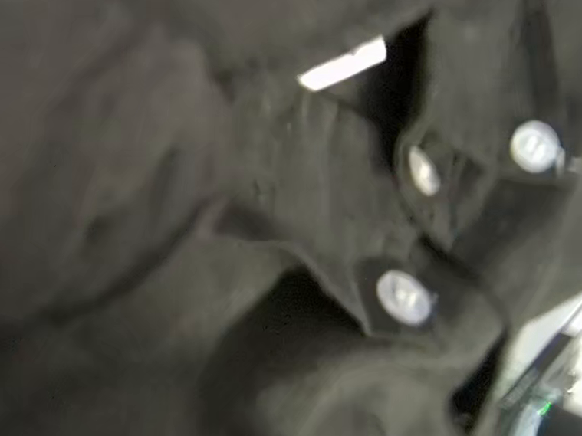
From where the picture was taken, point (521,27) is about 19.5 cm away.
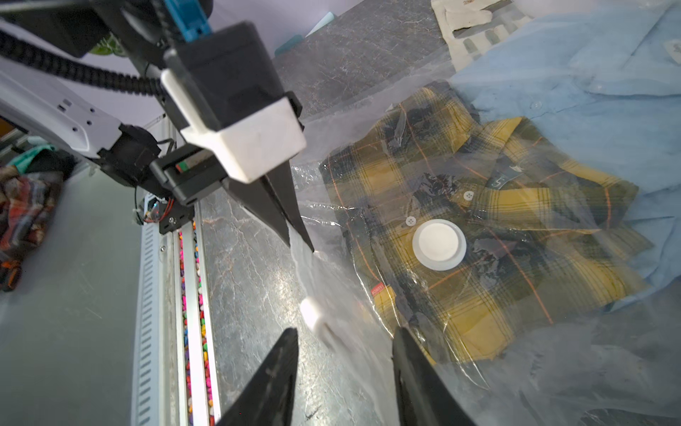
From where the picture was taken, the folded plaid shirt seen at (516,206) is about 25.1 cm away.
